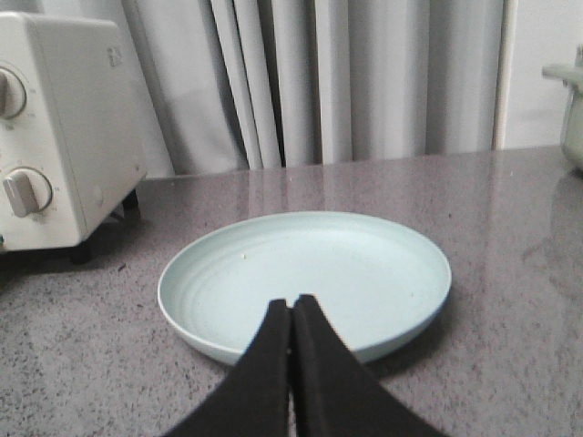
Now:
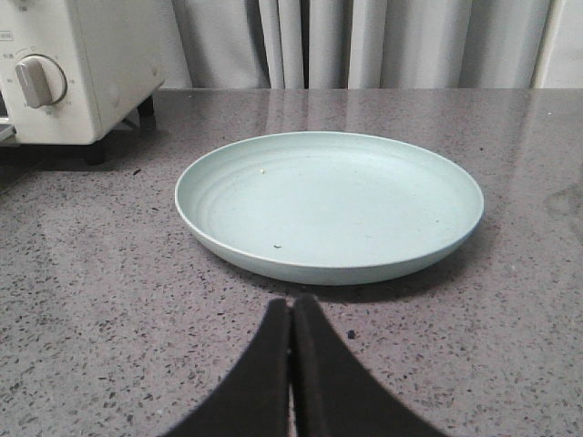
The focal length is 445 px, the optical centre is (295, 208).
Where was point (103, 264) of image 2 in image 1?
[89, 370]
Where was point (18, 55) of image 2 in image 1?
[5, 170]
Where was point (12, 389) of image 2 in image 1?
out of view
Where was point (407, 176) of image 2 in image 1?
[381, 250]
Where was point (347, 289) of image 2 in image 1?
hidden
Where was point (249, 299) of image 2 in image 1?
hidden
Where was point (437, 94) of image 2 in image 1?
[405, 163]
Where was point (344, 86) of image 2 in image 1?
[319, 162]
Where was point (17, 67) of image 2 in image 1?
[5, 181]
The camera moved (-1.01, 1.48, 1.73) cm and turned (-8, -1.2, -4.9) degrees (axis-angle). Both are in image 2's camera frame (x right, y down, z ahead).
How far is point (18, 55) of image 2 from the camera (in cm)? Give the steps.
In image 1: (5, 170)
Lens distortion: small
Without the rotation = (5, 170) rotated by (8, 1.2, 4.9) degrees = (18, 82)
Parallax in y = 82 - 55 = 27 px
Pixels from centre = 82 - 208 = -126 px
Depth = (focal length · move down - pixels from centre · move ahead) / parallax = (445 · 1.48 - (-126) · 1.73) / 27 = (658.6 - (-217.98)) / 27 = 876.58 / 27 = 32.5 cm
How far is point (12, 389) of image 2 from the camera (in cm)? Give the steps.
In image 1: out of view, so can't triangulate
Estimated depth ≈ 18.7 cm
